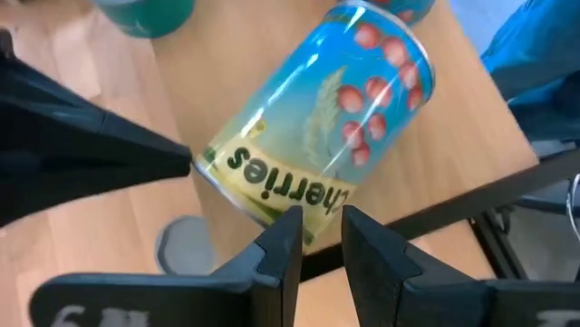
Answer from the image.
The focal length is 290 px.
1. Is the small can at (296, 150) higher or lower than the gripper's aim point in the wrist camera, and by what distance? Measure in centimetres. Return JSON. Use signs: + is down.
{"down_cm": -2}
